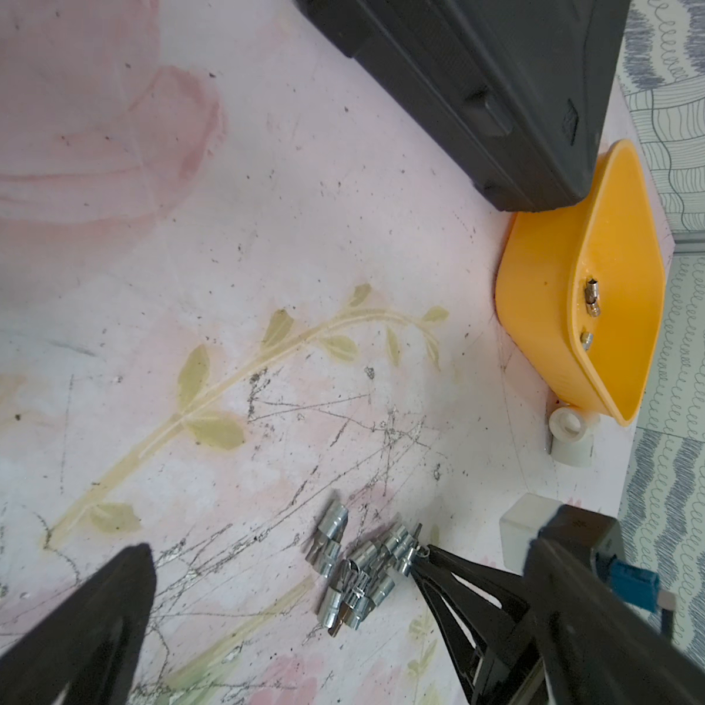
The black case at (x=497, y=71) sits twenty centimetres from the gripper's fingertips.
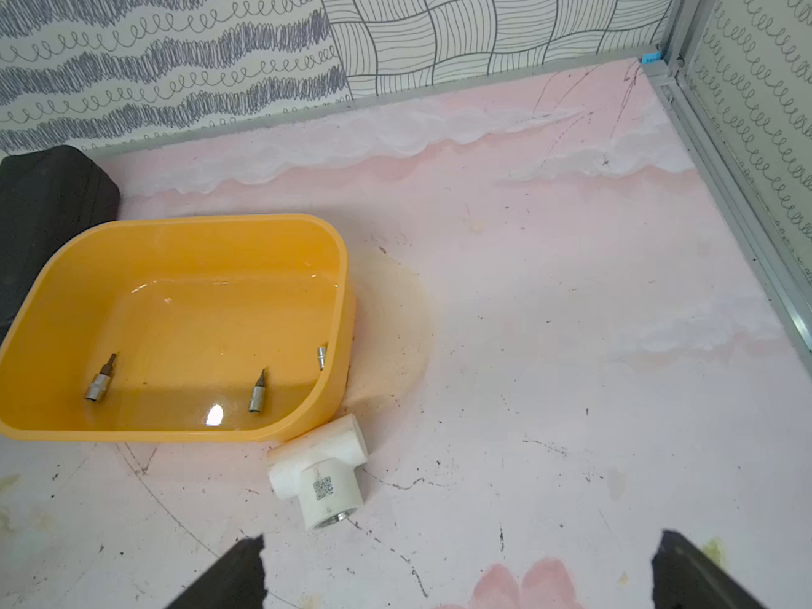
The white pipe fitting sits twenty centimetres from the gripper's fingertips.
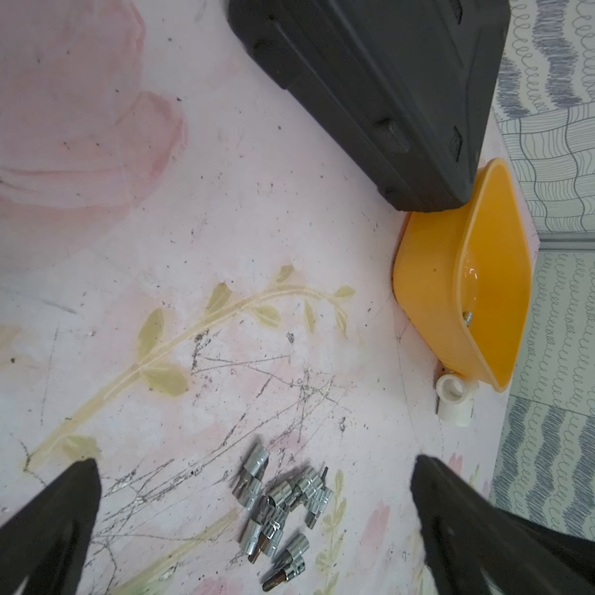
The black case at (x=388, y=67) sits twenty centimetres from the gripper's fingertips.
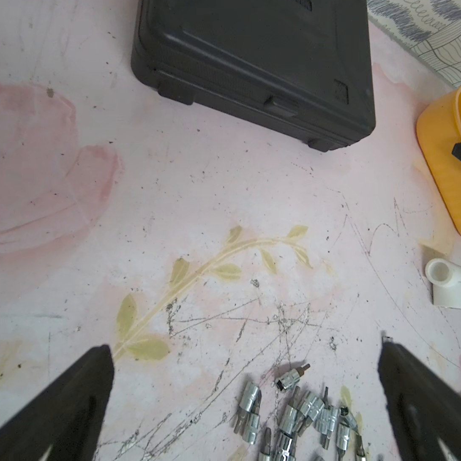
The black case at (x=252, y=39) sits twenty centimetres from the gripper's fingertips.
